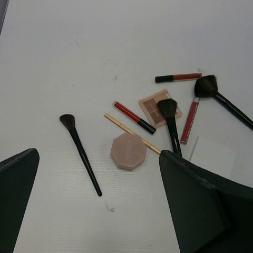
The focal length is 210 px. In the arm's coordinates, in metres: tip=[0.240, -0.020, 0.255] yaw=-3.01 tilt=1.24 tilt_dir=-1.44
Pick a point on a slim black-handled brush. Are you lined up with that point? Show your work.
Slim black-handled brush: pixel (80, 154)
Where the gripper would land if it went straight down: (103, 186)
Gap right in the picture ≈ -0.046 m
Gap up in the picture ≈ 0.059 m
Picture right, in the arm's axes = (cos(yaw), sin(yaw)) = (cos(-3.01), sin(-3.01)) = (-0.991, -0.131)
Picture up, in the arm's axes = (-sin(yaw), cos(yaw)) = (0.131, -0.991)
Move = gap right * picture right + gap up * picture up = -0.046 * (-0.991, -0.131) + 0.059 * (0.131, -0.991) = (0.053, -0.052) m
Target = tip + move = (0.240, -0.020) + (0.053, -0.052) = (0.293, -0.072) m
Length of the move = sqrt(0.053^2 + (-0.052)^2) = 0.074 m
Lined up (within 0.02 m)? 0.074 >= 0.02, so no
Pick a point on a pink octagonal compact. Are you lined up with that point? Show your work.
Pink octagonal compact: pixel (128, 152)
Where the gripper would land if it went straight down: (103, 186)
Gap right in the picture ≈ 0.043 m
Gap up in the picture ≈ 0.057 m
Picture right, in the arm's axes = (cos(yaw), sin(yaw)) = (cos(-3.01), sin(-3.01)) = (-0.991, -0.131)
Picture up, in the arm's axes = (-sin(yaw), cos(yaw)) = (0.131, -0.991)
Move = gap right * picture right + gap up * picture up = 0.043 * (-0.991, -0.131) + 0.057 * (0.131, -0.991) = (-0.035, -0.062) m
Target = tip + move = (0.240, -0.020) + (-0.035, -0.062) = (0.205, -0.082) m
Length of the move = sqrt((-0.035)^2 + (-0.062)^2) = 0.071 m
Lined up (within 0.02 m)? 0.071 >= 0.02, so no
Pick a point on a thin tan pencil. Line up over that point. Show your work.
Thin tan pencil: pixel (119, 124)
Where the gripper would land if it went straight down: (103, 186)
Gap right in the picture ≈ 0.029 m
Gap up in the picture ≈ 0.119 m
Picture right, in the arm's axes = (cos(yaw), sin(yaw)) = (cos(-3.01), sin(-3.01)) = (-0.991, -0.131)
Picture up, in the arm's axes = (-sin(yaw), cos(yaw)) = (0.131, -0.991)
Move = gap right * picture right + gap up * picture up = 0.029 * (-0.991, -0.131) + 0.119 * (0.131, -0.991) = (-0.013, -0.122) m
Target = tip + move = (0.240, -0.020) + (-0.013, -0.122) = (0.227, -0.142) m
Length of the move = sqrt((-0.013)^2 + (-0.122)^2) = 0.123 m
Lined up before moving (within 0.02 m)? 0.123 >= 0.02, so no
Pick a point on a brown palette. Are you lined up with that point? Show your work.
Brown palette: pixel (151, 105)
Where the gripper would land if it went straight down: (103, 186)
Gap right in the picture ≈ 0.095 m
Gap up in the picture ≈ 0.160 m
Picture right, in the arm's axes = (cos(yaw), sin(yaw)) = (cos(-3.01), sin(-3.01)) = (-0.991, -0.131)
Picture up, in the arm's axes = (-sin(yaw), cos(yaw)) = (0.131, -0.991)
Move = gap right * picture right + gap up * picture up = 0.095 * (-0.991, -0.131) + 0.160 * (0.131, -0.991) = (-0.073, -0.171) m
Target = tip + move = (0.240, -0.020) + (-0.073, -0.171) = (0.167, -0.191) m
Length of the move = sqrt((-0.073)^2 + (-0.171)^2) = 0.186 m
Lined up (within 0.02 m)? 0.186 >= 0.02, so no
